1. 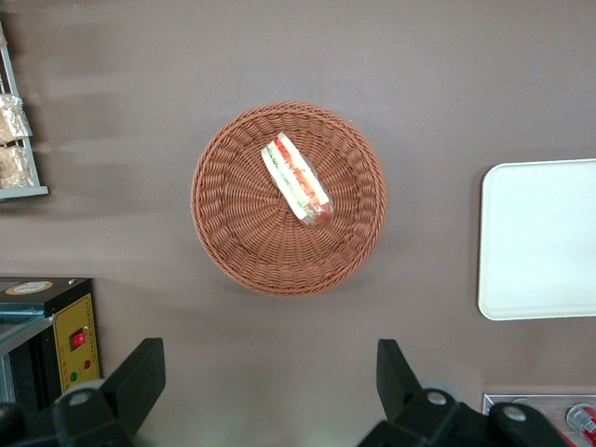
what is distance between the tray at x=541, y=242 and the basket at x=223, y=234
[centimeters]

About 52.6 cm.

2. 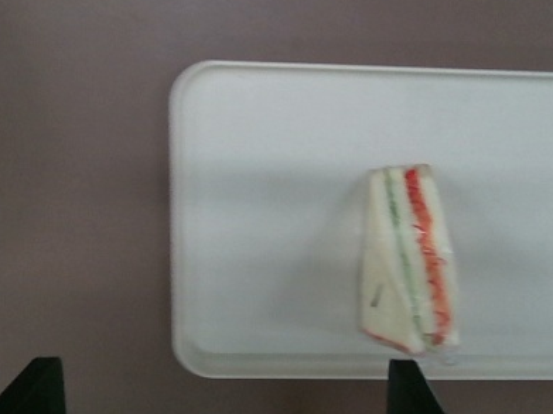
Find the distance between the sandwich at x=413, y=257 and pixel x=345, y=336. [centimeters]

About 11.5 cm.

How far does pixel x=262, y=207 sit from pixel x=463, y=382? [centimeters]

About 24.4 cm.

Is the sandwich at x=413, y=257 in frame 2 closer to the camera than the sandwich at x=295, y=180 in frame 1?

Yes.

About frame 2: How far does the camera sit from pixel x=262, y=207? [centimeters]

About 44.8 cm.

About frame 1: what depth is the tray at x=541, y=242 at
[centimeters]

About 59.7 cm.

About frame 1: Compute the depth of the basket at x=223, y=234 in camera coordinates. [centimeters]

About 58.2 cm.

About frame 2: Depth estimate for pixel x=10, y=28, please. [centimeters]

About 40.6 cm.

